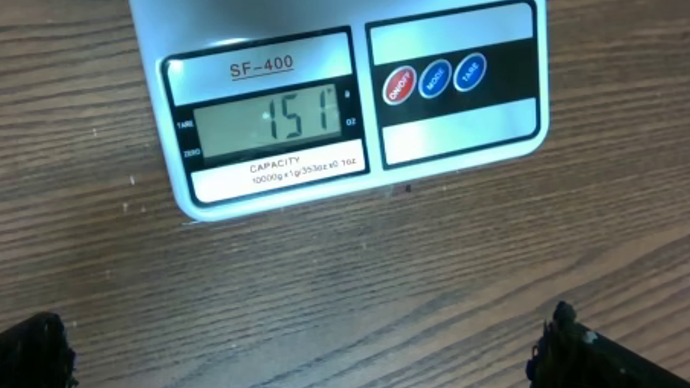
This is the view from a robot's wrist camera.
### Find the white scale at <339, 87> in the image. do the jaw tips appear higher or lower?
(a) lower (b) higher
a

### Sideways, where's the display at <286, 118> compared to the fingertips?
1.0cm to the left

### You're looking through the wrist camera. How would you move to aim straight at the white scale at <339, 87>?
1.0cm to the right and 1.8cm up

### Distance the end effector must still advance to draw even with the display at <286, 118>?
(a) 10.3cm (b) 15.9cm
a

